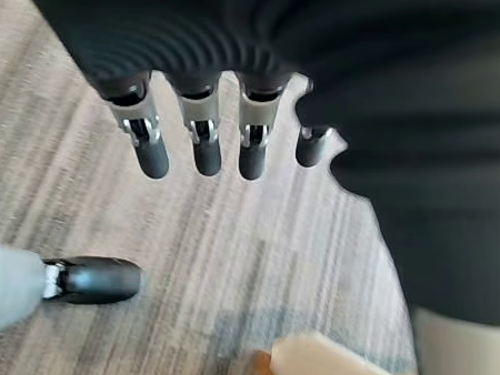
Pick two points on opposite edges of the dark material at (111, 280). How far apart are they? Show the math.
Real size ~ 12.4 cm
Endpoints: (58, 280), (143, 280)
Apparent size = 143 - 58 = 85 px
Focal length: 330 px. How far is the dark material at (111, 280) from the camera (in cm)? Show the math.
Distance from the camera = focal length * real size / apparent size = 330 * 12.4 / 85 = 48.1 cm
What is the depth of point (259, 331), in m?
0.59
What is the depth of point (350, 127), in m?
0.06
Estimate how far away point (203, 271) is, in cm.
57.4
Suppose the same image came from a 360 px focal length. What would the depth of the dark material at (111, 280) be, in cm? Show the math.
Distance from the camera = focal length * real size / apparent size = 360 * 12.4 / 85 = 52.5 cm
